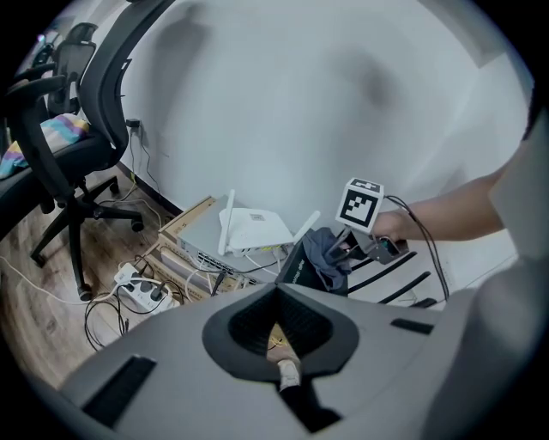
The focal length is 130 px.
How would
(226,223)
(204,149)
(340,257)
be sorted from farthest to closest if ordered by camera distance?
1. (204,149)
2. (340,257)
3. (226,223)

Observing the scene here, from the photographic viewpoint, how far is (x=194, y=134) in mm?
362

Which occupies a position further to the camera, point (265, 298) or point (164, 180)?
point (164, 180)

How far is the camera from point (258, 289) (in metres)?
0.095

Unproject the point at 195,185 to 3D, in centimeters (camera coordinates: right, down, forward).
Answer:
(-32.6, -14.3, 47.8)

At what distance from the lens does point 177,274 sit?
29.6 centimetres

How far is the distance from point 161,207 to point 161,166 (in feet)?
0.855

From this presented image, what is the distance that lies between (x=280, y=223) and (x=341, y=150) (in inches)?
10.37

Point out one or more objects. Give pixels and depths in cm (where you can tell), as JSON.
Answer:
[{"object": "white router", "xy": [258, 228], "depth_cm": 30.4}, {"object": "cloth", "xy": [325, 250], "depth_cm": 28.4}, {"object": "office chair", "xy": [70, 149]}, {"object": "black router", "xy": [299, 274], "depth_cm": 24.7}, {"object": "flat grey box", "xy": [193, 240], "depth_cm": 23.6}]

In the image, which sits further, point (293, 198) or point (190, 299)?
point (293, 198)

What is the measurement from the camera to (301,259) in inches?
11.11

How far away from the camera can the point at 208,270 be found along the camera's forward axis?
0.248 metres

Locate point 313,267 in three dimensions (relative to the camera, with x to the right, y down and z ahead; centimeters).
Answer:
(9.1, 11.0, 28.1)

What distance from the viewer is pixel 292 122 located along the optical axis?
29.2 cm

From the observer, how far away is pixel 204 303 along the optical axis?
6.9 cm

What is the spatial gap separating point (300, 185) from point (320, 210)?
0.108 m

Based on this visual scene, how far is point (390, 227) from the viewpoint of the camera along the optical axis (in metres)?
0.188

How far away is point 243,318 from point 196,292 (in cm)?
33.6
